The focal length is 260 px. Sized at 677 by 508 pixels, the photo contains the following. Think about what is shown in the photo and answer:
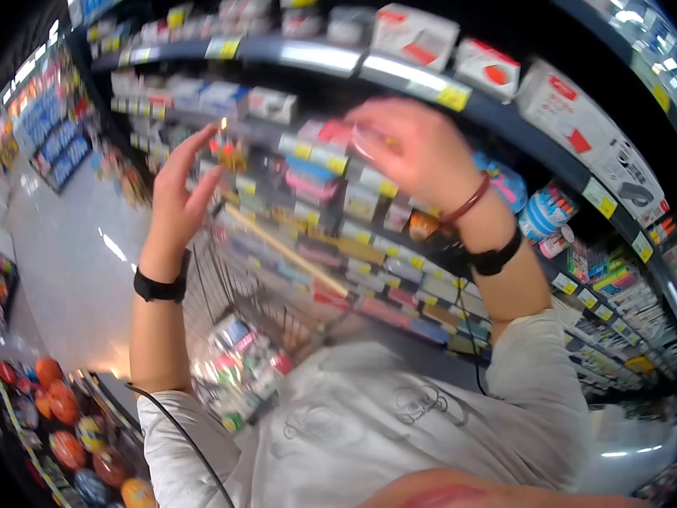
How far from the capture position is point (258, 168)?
81.6cm

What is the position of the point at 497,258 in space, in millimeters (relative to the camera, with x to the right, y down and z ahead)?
(165, 4, 236)

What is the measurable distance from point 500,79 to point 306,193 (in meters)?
0.564

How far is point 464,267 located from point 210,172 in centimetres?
30.3

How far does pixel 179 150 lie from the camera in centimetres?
23.1

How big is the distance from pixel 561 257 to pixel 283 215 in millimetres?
897

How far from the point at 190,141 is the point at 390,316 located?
1.218 m

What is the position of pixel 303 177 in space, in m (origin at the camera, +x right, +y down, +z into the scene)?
(-0.092, -0.201, 0.663)

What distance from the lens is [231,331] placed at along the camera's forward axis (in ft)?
3.307

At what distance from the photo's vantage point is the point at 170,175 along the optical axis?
8.77 inches

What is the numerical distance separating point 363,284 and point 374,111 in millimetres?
986

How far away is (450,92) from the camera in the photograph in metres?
0.289

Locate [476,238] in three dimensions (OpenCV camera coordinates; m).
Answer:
(0.133, -0.015, 0.228)

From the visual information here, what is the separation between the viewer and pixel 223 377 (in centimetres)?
89.8

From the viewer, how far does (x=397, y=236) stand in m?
0.786

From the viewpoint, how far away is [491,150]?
443 mm

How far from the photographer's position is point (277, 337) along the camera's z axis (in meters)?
1.032

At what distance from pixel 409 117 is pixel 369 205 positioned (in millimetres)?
503
